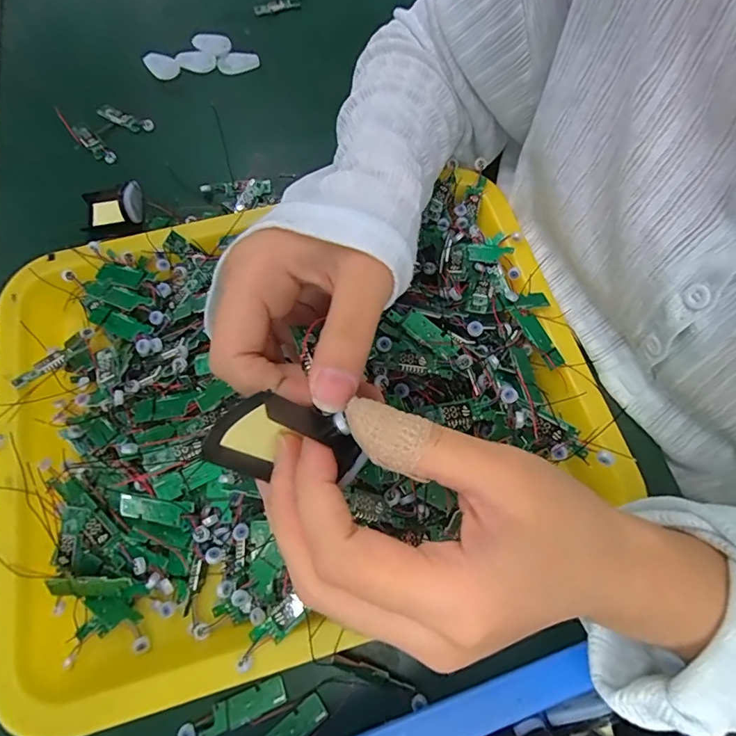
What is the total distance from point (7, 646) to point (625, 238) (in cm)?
35.7

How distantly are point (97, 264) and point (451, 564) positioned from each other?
0.285 metres

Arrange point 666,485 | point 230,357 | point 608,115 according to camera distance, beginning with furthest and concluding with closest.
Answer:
point 666,485
point 608,115
point 230,357

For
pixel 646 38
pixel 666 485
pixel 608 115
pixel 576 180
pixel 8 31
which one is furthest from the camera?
pixel 8 31

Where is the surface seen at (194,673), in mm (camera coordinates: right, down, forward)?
(-80, 140, 221)

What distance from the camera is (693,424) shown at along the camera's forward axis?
0.897 ft

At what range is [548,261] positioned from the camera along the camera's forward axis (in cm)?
31.6

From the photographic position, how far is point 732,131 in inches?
7.15

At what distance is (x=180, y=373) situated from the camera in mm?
254

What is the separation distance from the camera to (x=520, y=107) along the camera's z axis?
27.9 cm

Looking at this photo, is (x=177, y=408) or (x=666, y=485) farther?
(x=666, y=485)

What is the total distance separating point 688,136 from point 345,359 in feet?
0.595

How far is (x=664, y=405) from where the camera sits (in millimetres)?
281

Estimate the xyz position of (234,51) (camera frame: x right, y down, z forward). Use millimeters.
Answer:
(-119, -284, 408)

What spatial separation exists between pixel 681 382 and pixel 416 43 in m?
0.249

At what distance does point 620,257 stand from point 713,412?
0.092m

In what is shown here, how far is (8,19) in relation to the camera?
0.437m

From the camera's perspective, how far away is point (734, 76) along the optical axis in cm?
17.2

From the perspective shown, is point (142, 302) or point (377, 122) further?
point (142, 302)

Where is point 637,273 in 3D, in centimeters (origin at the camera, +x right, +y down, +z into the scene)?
(13.5, -4.8, 23.2)

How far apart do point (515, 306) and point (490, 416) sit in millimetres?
75

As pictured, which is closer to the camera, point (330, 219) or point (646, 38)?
point (330, 219)

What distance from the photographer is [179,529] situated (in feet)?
0.793
